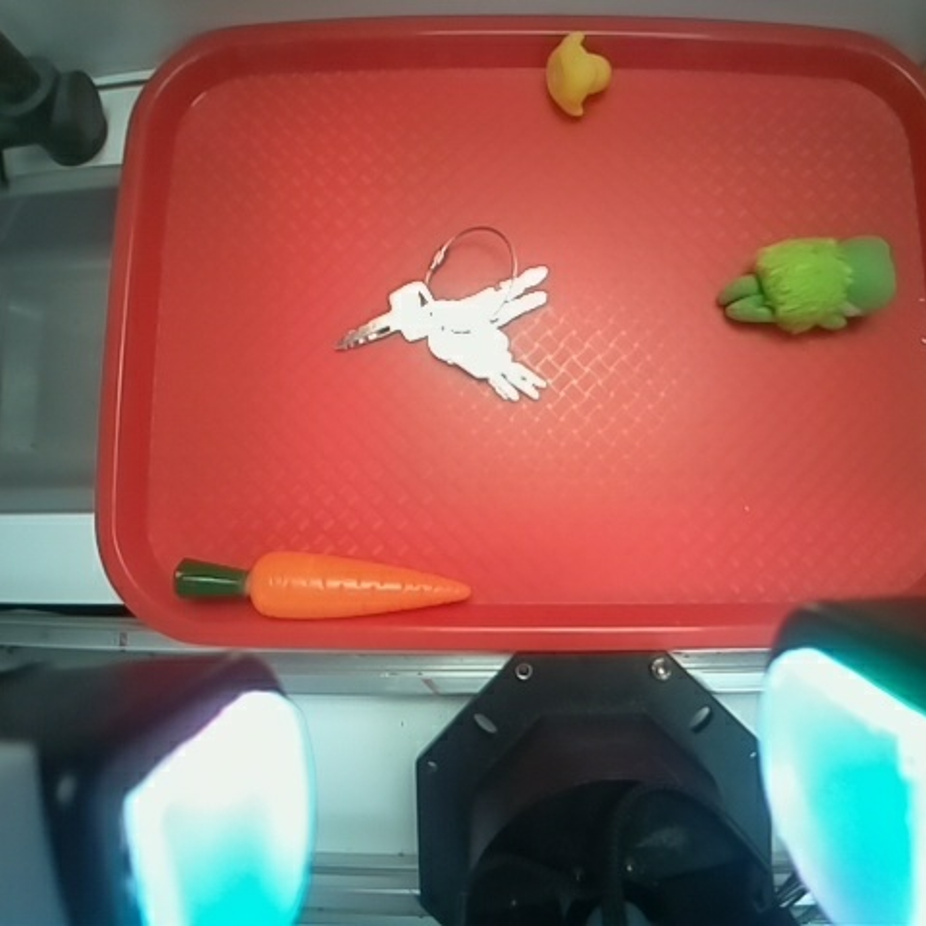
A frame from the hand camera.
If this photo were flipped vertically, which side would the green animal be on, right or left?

right

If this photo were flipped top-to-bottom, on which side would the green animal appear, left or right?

right

